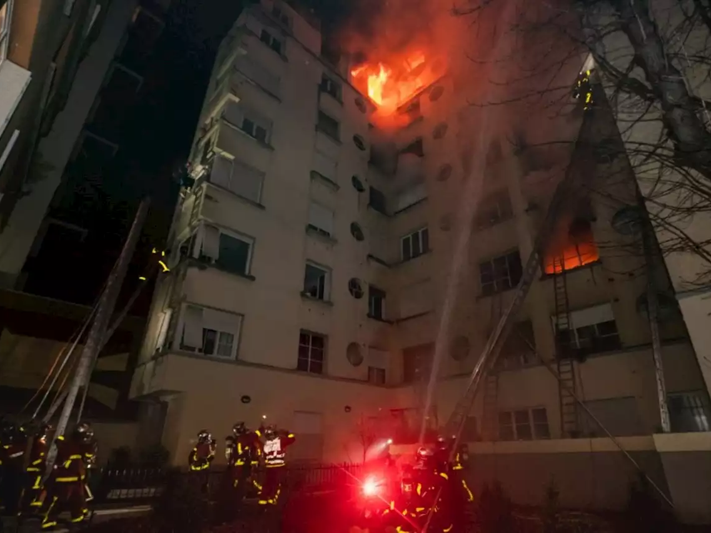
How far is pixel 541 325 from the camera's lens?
13.0 meters

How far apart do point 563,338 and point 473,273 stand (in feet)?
14.8

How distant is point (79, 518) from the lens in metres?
7.17

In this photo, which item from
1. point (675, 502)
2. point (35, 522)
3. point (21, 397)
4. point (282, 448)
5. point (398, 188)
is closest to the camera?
point (675, 502)

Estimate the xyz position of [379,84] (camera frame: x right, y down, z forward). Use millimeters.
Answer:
(1733, -13018, 26868)

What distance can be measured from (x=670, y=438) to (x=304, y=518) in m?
7.04

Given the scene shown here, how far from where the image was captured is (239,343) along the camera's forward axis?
42.1 ft

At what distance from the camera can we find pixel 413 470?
22.4ft

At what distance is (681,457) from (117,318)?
51.7ft

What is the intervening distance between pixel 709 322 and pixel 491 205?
11189 mm

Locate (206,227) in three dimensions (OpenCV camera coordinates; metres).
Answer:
(-5.24, -1.37, 13.44)

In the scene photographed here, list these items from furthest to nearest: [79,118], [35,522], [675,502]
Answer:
[79,118]
[35,522]
[675,502]

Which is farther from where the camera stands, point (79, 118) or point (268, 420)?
point (79, 118)

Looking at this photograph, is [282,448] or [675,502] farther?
[282,448]

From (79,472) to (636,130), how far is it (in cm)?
1345

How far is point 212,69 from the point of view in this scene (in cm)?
1895

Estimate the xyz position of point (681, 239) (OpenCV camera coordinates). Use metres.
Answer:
(4.43, -0.37, 4.99)

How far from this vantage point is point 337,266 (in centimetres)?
1729

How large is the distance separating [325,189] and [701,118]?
14.3 m

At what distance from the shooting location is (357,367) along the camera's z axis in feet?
53.2

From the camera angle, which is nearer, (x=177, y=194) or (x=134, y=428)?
(x=134, y=428)

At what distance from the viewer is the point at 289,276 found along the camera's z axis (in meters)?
15.2

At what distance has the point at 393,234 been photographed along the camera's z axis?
67.2 feet
